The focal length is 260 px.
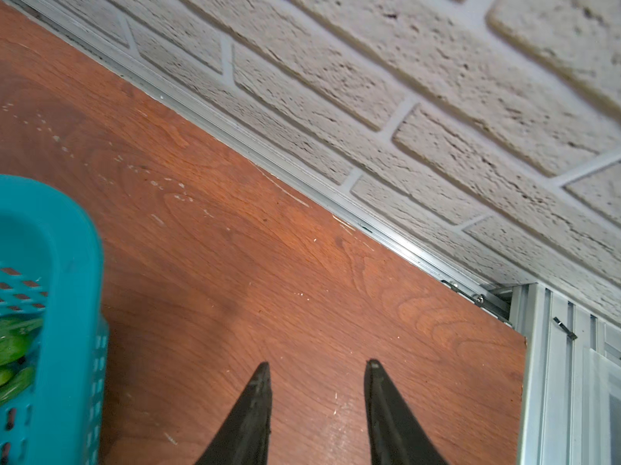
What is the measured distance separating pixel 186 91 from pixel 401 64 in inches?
9.35

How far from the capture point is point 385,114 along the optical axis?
7.61 inches

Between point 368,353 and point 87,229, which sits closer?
point 87,229

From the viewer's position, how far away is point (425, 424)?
0.680ft

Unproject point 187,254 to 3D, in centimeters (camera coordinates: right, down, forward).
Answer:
(-9.8, 1.6, 21.7)

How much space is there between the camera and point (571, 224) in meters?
0.188

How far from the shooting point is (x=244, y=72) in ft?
0.771

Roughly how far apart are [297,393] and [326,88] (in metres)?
0.218

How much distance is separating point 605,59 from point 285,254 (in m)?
0.222

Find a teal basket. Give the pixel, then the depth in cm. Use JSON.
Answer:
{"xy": [70, 282], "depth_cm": 10.8}

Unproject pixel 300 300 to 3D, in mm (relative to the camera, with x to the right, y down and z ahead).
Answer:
(-8, 54, 222)

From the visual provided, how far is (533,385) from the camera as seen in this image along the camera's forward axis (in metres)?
0.233

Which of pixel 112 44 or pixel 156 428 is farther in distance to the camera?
pixel 112 44

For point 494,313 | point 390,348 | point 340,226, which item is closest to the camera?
point 390,348

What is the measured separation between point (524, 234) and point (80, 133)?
394 mm

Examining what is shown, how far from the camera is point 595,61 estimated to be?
0.117 metres

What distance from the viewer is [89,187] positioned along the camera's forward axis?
0.731 feet

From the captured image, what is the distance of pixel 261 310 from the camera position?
0.697 ft
